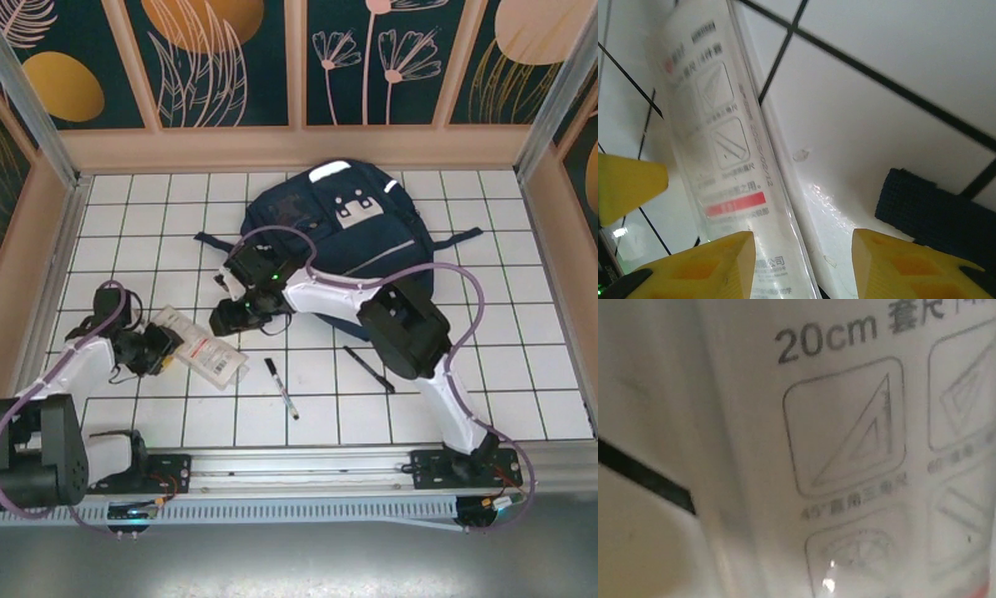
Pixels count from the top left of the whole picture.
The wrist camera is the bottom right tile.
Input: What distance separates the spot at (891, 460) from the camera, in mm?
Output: About 113 millimetres from the camera.
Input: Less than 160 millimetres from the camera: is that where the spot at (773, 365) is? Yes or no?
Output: yes
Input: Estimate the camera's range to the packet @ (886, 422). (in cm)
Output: That's 10.8 centimetres.
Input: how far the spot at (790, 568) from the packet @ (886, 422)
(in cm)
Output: Roughly 3.9 centimetres in a straight line.
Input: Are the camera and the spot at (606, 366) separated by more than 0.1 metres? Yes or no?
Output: no
